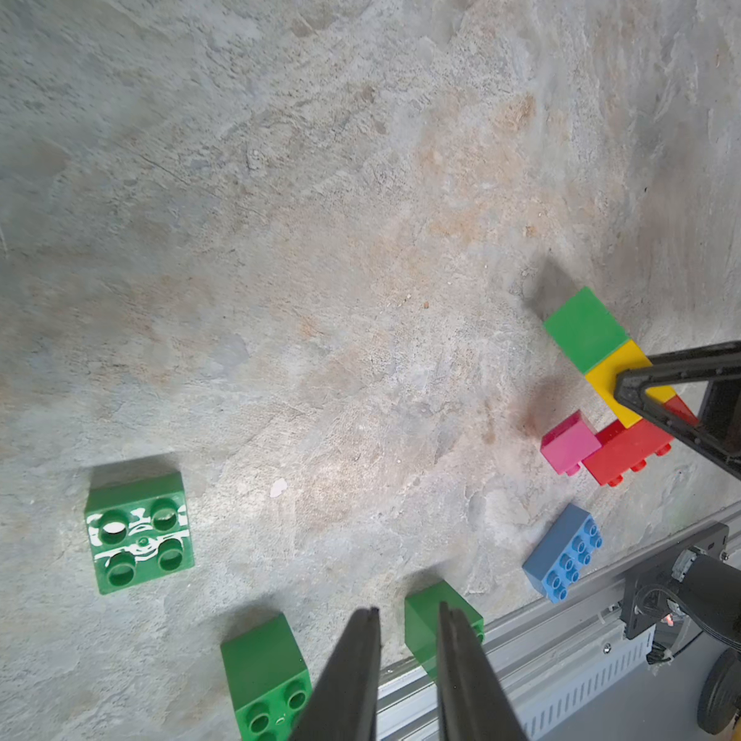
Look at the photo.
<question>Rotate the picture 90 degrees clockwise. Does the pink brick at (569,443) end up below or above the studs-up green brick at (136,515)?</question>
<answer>below</answer>
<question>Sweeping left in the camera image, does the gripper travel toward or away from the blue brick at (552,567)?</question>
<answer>away from</answer>
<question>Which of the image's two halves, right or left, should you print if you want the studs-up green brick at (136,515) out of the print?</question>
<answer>right</answer>
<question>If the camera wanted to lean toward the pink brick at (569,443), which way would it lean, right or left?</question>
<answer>right</answer>
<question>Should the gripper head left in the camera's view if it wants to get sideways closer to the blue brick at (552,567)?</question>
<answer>no</answer>
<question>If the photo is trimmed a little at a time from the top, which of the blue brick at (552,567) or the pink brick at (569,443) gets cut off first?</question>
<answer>the pink brick</answer>
